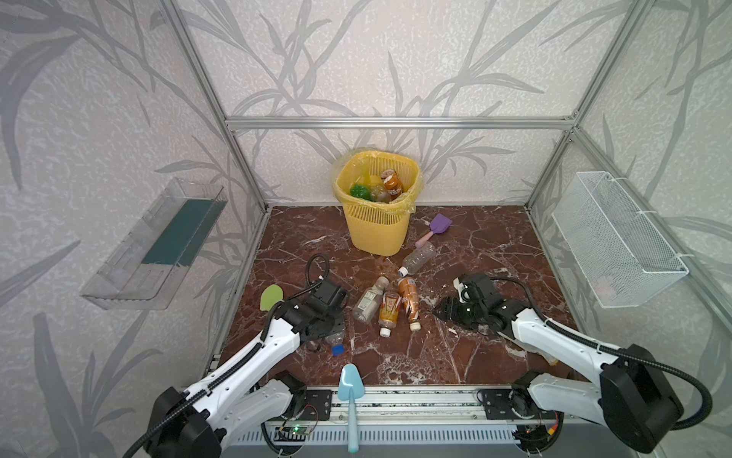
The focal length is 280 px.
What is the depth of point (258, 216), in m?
1.270
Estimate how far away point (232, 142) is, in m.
1.001
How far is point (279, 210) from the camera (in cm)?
123.0
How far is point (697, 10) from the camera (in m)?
0.617
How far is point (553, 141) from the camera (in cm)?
105.4
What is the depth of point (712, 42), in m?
0.590
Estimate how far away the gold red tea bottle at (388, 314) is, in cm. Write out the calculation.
Actual size ~ 14.5 cm
Opposite edges: (384, 338), (392, 290)
Size in pixels = sqrt((392 - 384)**2 + (338 - 290)**2) = 49 px
Distance from the camera = focal length * actual size / size in pixels = 280 * 14.5 / 49 = 82.9 cm
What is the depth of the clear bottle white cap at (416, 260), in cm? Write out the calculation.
Actual size ~ 16.7 cm
Opposite edges: (397, 270), (436, 249)
Size in pixels = sqrt((436 - 397)**2 + (270 - 249)**2) = 44 px
Distance from the camera = focal length * actual size / size in pixels = 280 * 16.7 / 44 = 106.3 cm
